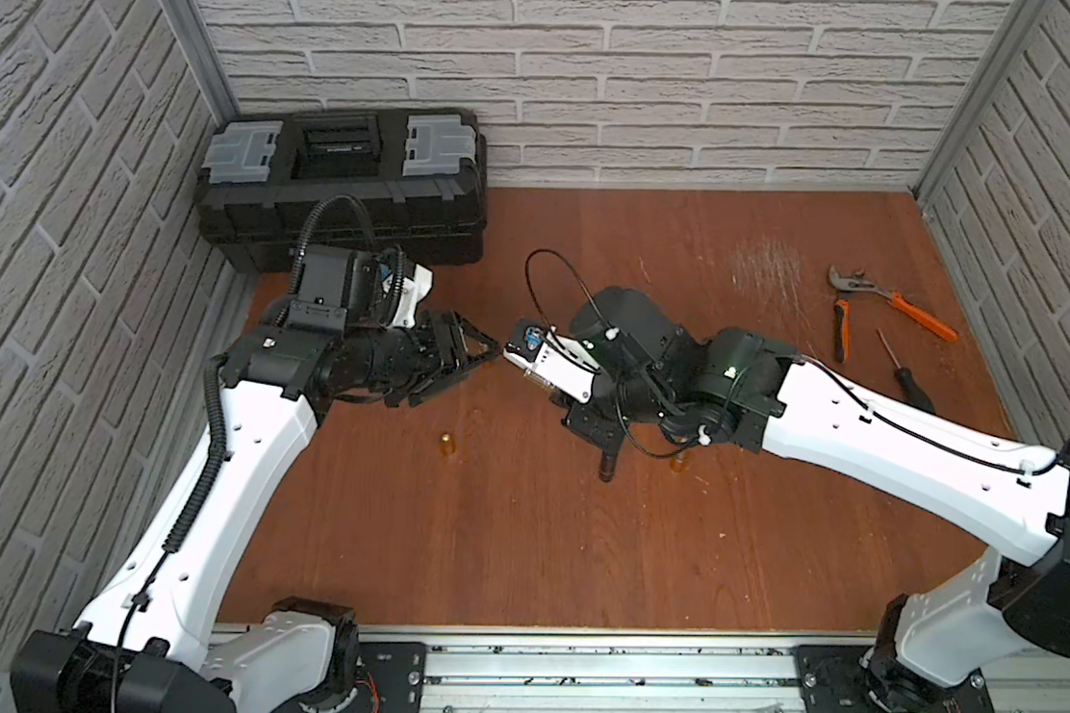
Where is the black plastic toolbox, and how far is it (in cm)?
(303, 188), 99.0 cm
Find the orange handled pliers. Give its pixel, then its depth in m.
(854, 284), 1.087 m
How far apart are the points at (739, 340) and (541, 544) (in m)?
0.449
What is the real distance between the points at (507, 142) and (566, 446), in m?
0.533
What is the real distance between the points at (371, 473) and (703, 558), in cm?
43.0
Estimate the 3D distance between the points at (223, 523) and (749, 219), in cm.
94.8
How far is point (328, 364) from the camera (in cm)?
53.7
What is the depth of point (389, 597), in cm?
81.7
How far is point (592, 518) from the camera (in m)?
0.872
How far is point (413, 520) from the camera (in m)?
0.870
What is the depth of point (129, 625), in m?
0.398
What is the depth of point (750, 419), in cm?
48.8
